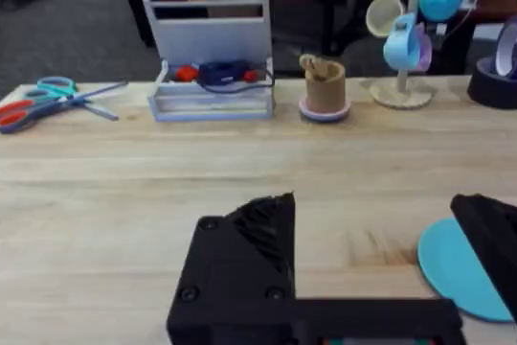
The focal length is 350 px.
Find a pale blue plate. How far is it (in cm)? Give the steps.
Pixel: (449, 264)
Edges: (428, 227), (480, 318)
Size in the image = sqrt((480 - 428)^2 + (318 - 227)^2) = 105 px
True size ≈ 9.7 cm
Depth = focal length * true size / size in the image = 350 * 9.7 / 105 = 32.3 cm
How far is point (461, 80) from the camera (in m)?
0.628
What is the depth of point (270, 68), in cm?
57.7
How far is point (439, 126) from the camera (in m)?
0.518
